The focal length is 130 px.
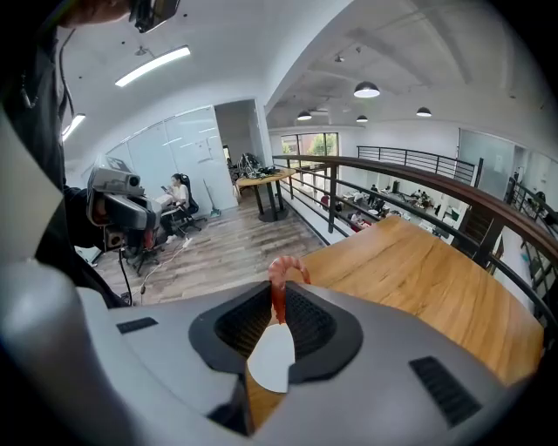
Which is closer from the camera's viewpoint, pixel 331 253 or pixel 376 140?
pixel 331 253

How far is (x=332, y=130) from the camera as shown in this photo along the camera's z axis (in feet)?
12.355

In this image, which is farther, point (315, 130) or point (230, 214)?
point (315, 130)

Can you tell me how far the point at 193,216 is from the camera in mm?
2418

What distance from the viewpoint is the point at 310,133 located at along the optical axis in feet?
12.434

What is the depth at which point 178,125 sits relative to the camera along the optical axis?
62.14 inches

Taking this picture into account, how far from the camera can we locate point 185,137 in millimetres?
1721

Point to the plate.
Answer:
(272,361)

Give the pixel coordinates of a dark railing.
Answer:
(419,188)

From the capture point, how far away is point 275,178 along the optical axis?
1.521m

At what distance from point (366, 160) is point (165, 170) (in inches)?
113.55

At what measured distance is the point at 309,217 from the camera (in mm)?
1757

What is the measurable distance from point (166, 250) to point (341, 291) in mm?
2418

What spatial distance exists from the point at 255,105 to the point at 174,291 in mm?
2927

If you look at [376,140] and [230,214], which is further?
[376,140]

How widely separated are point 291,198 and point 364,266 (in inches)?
78.20

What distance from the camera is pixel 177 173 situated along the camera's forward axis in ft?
6.038

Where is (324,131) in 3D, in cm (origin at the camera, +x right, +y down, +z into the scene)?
(156.1, -305.1, 376.4)

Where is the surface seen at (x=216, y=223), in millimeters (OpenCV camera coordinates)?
(-1063, 17, 2177)

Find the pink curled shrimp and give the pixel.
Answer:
(282, 271)
